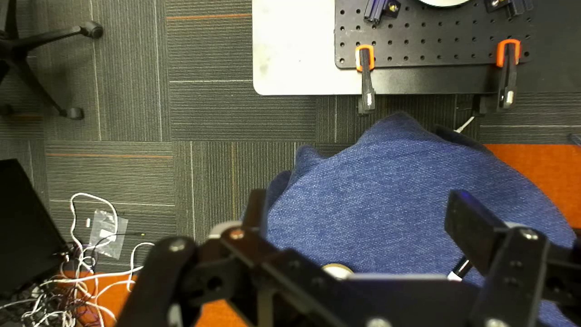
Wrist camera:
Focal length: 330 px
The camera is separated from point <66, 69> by 1.427 m.
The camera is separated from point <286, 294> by 0.085 m.
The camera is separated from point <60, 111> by 1.411 m.
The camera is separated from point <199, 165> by 1.399 m.
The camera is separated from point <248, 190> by 1.375 m.
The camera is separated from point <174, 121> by 1.388 m.
